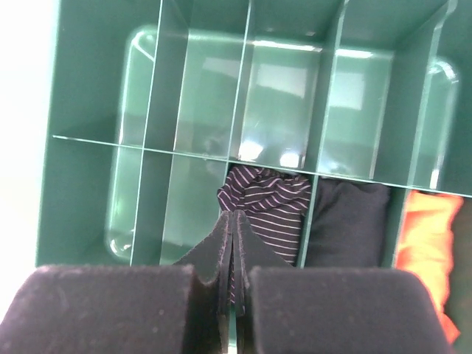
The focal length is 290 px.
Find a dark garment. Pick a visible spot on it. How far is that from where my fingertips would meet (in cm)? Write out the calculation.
Where the fingertips would meet: at (233, 217), depth ~ 14.9 cm
Dark garment: at (349, 215), depth ~ 18.8 cm
Forward = object depth - fingertip depth = 18.8 - 14.9 = 3.9 cm
Right of the fingertips ~ 7.5 cm
Down from the fingertips ~ 0.4 cm
Total distance = sqrt(forward**2 + right**2 + down**2) = sqrt(3.9**2 + 7.5**2 + 0.4**2) = 8.5 cm
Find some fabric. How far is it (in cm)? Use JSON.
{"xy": [425, 246], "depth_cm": 19.8}
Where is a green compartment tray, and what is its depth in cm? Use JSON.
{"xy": [174, 91], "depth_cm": 24.2}
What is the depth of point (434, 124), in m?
0.240
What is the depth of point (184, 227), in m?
0.268
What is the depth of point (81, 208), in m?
0.231
